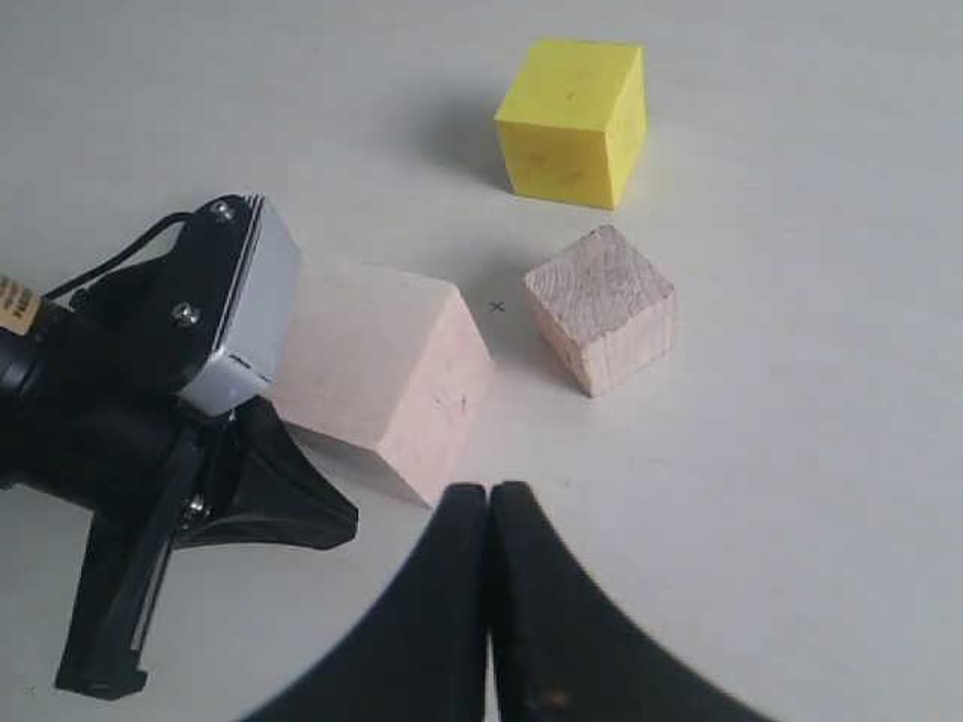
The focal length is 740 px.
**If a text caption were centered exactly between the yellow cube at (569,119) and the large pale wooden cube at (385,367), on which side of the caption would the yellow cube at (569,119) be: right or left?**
right

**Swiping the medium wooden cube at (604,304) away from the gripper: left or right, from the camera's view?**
right

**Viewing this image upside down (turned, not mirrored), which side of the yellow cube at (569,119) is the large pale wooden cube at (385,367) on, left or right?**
right

